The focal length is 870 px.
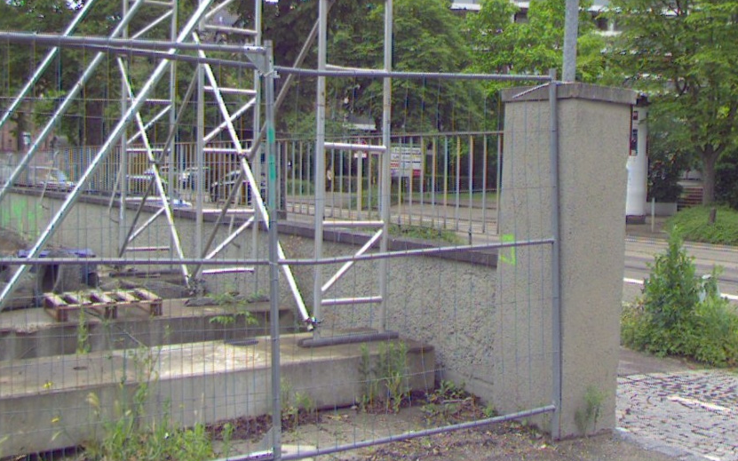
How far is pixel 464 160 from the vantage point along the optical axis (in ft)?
19.3

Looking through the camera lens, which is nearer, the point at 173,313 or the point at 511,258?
the point at 511,258

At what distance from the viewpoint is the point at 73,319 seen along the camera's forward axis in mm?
5519

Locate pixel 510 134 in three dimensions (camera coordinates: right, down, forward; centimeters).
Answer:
(84, -55, 520)

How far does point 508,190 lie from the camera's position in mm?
5245

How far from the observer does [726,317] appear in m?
8.30

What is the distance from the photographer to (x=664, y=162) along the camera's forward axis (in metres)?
34.9

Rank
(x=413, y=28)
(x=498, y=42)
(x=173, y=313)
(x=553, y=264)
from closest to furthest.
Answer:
(x=553, y=264)
(x=173, y=313)
(x=413, y=28)
(x=498, y=42)

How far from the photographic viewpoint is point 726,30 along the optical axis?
26276 millimetres

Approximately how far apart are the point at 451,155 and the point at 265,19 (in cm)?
1014

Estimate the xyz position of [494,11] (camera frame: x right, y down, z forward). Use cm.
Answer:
(735, -1239, 5102)

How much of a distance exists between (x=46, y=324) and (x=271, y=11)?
1123cm

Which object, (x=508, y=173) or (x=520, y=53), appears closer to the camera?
(x=508, y=173)

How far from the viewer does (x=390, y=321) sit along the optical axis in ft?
21.1

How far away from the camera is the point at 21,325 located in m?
6.23

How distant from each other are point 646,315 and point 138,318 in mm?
5040

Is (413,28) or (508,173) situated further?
(413,28)

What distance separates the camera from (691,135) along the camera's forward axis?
28139mm

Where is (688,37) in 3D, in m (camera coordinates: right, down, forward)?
(9.74, -5.68, 26.63)

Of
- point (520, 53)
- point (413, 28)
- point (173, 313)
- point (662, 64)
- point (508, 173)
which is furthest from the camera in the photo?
point (520, 53)

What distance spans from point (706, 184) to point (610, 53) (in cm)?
693

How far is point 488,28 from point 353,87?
1324cm

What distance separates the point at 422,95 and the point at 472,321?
35182mm
